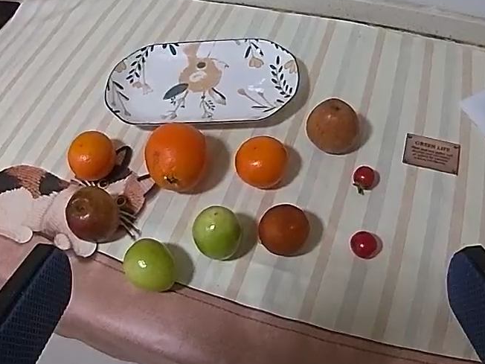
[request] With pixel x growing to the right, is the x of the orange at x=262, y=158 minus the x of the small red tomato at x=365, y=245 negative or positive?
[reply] negative
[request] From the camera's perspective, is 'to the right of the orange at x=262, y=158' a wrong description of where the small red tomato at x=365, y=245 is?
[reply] no
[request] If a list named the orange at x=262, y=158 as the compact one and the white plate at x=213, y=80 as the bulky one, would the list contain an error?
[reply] no
